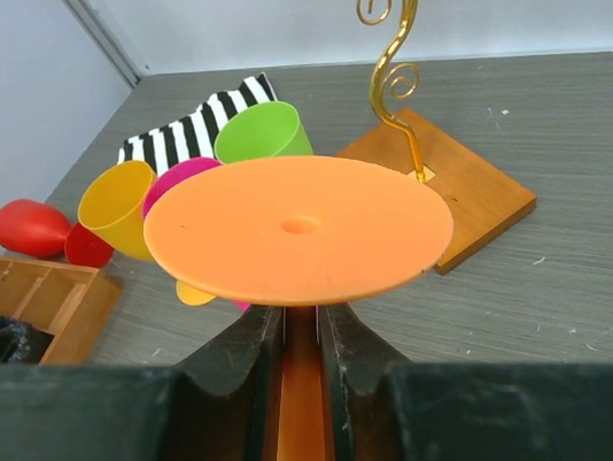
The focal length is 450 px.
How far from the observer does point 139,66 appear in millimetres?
944

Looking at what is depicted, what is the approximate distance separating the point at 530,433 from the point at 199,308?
520mm

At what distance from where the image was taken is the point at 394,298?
0.449m

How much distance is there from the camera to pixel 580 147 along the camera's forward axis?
477 mm

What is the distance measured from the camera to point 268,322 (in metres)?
0.105

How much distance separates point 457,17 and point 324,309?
0.617 m

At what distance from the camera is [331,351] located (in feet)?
0.291

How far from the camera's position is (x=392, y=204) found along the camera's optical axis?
0.391 ft

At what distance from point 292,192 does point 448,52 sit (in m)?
0.621

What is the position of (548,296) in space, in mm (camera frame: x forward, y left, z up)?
(399, -216, -59)

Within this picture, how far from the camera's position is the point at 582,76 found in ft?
1.751

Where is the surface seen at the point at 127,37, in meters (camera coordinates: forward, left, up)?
(0.886, 0.350, 0.378)

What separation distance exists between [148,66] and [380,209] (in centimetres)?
94.7

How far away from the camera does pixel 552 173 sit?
1.544 feet

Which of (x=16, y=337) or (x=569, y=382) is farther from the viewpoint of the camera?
(x=16, y=337)

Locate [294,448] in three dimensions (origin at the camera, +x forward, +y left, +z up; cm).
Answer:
(11.7, 0.3, -5.7)

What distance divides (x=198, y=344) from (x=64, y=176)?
0.537m

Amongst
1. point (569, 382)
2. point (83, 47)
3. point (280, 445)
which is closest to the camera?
point (569, 382)

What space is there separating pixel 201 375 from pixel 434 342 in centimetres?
37.0

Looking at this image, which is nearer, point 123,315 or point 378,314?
point 378,314

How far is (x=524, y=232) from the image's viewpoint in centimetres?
44.3

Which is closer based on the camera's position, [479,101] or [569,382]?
[569,382]

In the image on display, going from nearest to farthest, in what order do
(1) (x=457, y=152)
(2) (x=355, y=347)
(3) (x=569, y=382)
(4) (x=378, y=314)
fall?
1. (3) (x=569, y=382)
2. (2) (x=355, y=347)
3. (4) (x=378, y=314)
4. (1) (x=457, y=152)
